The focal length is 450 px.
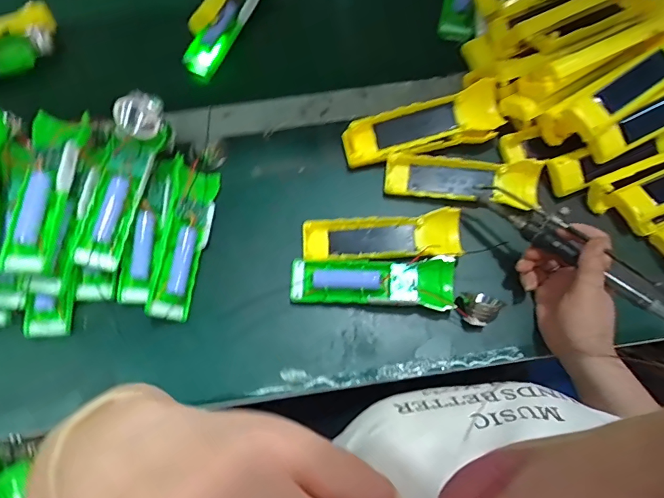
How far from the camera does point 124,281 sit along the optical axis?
457 mm

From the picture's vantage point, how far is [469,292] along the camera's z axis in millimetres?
464

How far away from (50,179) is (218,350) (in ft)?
0.75

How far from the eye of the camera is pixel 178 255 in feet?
1.49

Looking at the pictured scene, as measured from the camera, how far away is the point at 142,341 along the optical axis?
0.46 meters

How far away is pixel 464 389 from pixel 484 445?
6.6 cm

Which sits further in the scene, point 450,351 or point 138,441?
point 450,351

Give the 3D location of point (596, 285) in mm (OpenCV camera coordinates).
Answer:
(231, 32, 389)

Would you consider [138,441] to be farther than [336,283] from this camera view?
No

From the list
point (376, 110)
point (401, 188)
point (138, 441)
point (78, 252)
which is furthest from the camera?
point (376, 110)

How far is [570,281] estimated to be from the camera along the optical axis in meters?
0.42

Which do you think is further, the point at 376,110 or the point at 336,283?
the point at 376,110

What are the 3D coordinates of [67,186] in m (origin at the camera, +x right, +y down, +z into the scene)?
(-0.255, -0.060, 0.431)

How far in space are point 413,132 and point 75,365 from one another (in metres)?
0.44

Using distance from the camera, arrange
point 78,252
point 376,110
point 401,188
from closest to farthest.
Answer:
point 78,252, point 401,188, point 376,110

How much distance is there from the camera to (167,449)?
13.5 cm

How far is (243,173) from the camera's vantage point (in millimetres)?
517

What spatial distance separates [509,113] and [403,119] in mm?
119

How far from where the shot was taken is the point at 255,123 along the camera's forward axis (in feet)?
1.79

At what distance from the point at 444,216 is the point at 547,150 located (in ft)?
0.54

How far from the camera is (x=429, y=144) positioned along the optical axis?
0.50 meters

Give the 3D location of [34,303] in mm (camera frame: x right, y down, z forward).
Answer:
(-299, 55, 448)

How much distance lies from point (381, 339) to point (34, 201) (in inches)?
14.03
